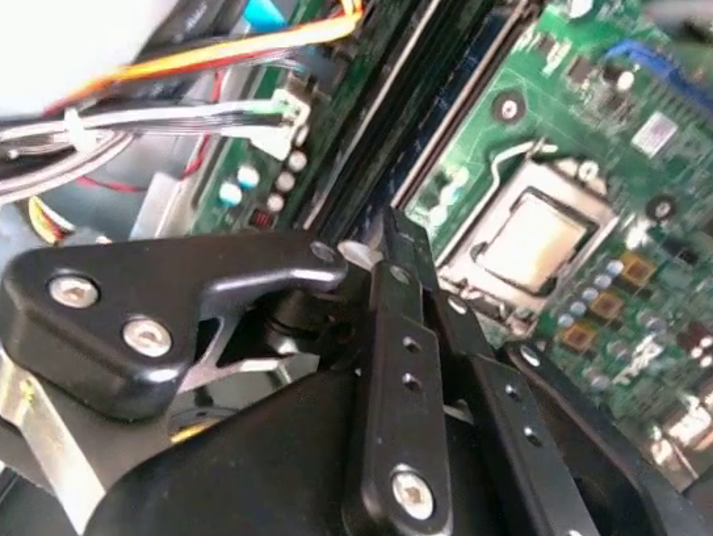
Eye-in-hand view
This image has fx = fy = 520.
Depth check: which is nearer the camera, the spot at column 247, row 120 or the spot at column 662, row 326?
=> the spot at column 247, row 120
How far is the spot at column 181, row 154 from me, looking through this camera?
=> 20.5 cm
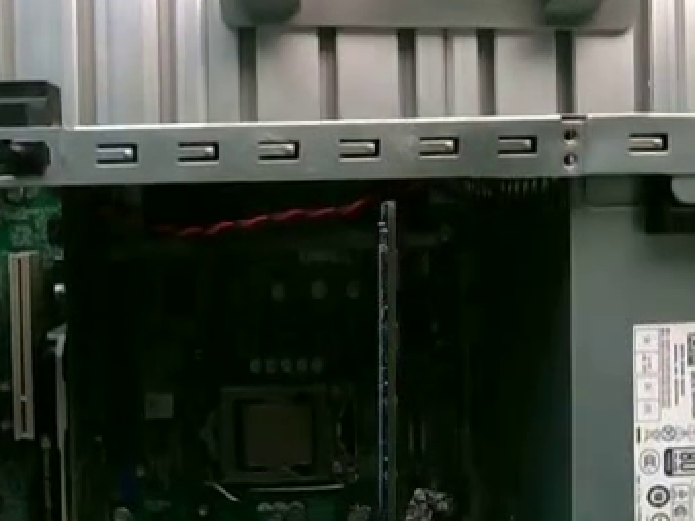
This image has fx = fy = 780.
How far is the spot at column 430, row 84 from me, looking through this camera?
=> 38.2 cm
